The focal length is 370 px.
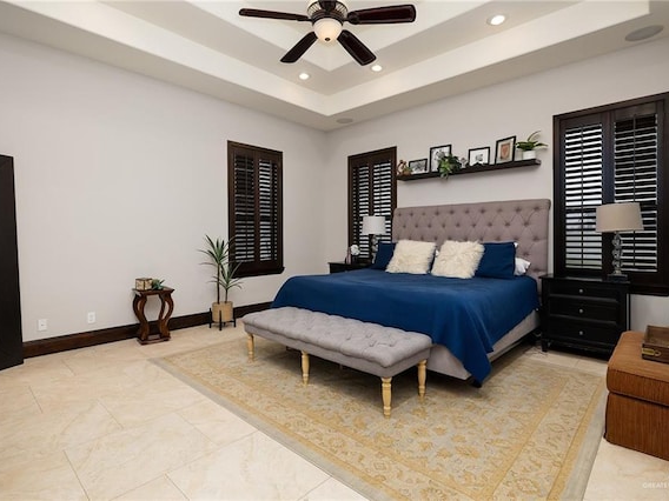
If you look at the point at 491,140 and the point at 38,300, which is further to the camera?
the point at 491,140

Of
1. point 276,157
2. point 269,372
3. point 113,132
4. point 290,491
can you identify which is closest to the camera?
point 290,491

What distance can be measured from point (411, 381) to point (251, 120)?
425cm

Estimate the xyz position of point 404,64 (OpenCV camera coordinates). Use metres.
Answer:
(0.87, -2.32, 4.60)

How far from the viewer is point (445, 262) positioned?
161 inches

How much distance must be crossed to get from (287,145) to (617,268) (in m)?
4.60

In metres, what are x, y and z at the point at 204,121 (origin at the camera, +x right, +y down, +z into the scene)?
(-1.72, -1.70, 4.89)

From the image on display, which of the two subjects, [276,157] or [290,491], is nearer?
[290,491]

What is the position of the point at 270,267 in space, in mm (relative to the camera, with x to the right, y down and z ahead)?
(-1000, 266, 5770)

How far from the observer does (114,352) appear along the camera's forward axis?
3.76 m

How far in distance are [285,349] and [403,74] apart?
3673 mm

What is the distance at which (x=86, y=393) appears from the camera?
9.11 ft

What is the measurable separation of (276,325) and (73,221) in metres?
2.48

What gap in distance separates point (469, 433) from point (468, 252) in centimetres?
221

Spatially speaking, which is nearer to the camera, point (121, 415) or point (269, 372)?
point (121, 415)

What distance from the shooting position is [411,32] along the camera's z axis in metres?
3.95

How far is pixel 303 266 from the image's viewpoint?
630 cm

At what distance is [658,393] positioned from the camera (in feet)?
6.30

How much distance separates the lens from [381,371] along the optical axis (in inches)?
93.2

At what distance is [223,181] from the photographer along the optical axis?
5132mm

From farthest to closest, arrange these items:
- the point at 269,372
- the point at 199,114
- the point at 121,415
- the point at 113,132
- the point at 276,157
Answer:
the point at 276,157 > the point at 199,114 > the point at 113,132 > the point at 269,372 > the point at 121,415

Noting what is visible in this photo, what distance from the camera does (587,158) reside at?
12.9 feet

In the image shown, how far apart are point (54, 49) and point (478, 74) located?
444 centimetres
